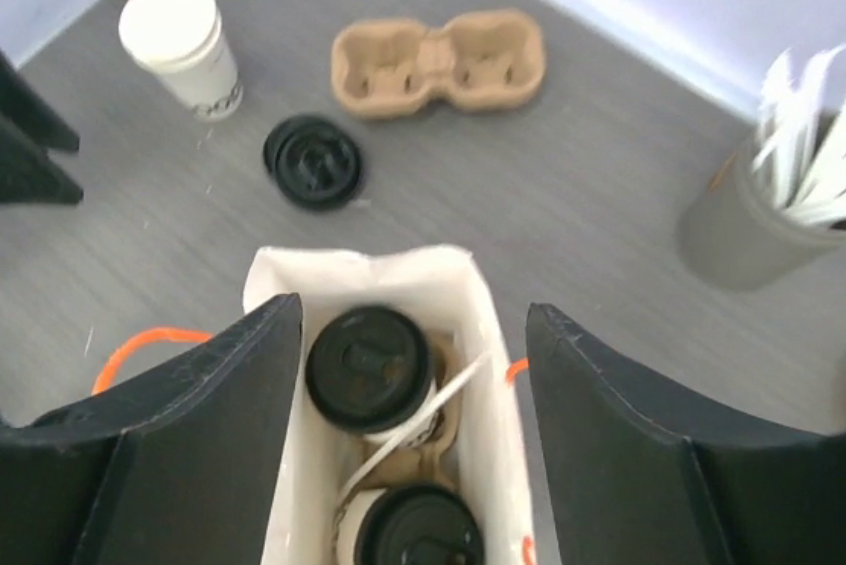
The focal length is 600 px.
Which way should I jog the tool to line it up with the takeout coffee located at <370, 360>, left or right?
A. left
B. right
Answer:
A
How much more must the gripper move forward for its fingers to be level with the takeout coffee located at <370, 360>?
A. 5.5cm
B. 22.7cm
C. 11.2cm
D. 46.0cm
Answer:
C
